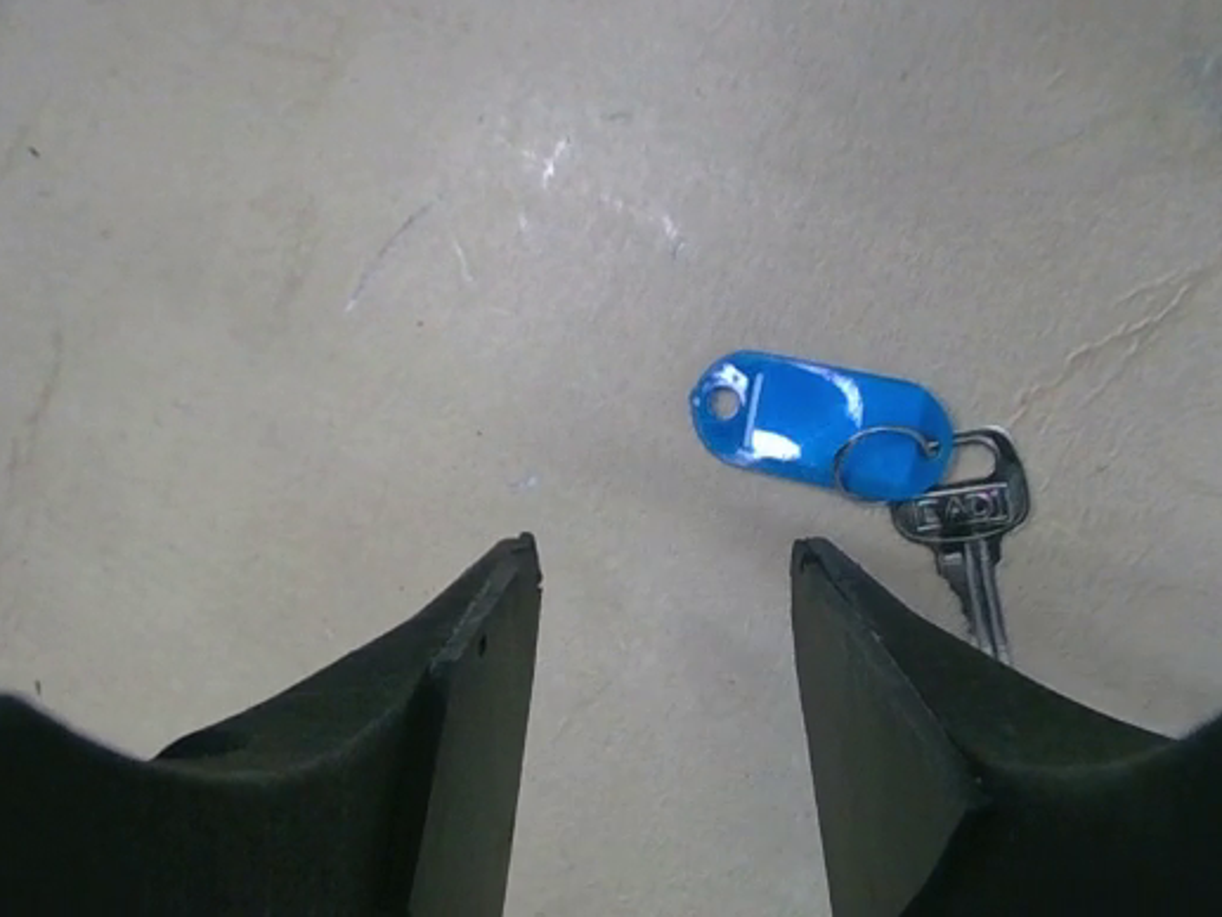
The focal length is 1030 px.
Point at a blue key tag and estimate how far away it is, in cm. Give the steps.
Pixel: (830, 426)
Edge pixels: (690, 401), (949, 453)
Span in pixels = sqrt((949 - 690)^2 + (453 - 401)^2) = 264 px
Real span: about 5.0 cm
Depth = focal length * real span / span in pixels = 1030 * 5.0 / 264 = 19.5 cm
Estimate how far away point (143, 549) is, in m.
0.247
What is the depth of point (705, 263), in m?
0.200
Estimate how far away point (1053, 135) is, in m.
0.179
